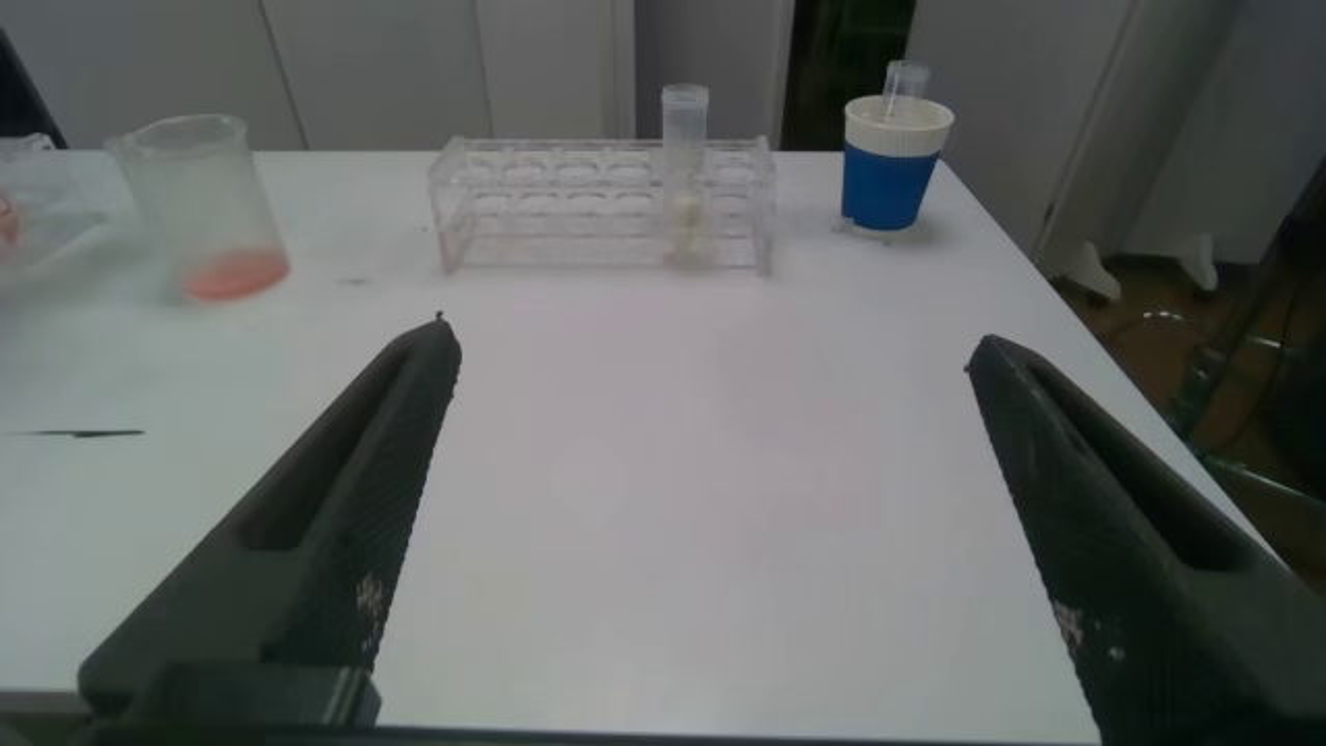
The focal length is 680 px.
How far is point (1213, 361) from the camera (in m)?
0.994
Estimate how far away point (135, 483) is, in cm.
33.0
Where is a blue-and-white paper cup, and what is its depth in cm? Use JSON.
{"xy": [896, 141], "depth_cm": 47.6}
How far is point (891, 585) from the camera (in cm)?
28.4
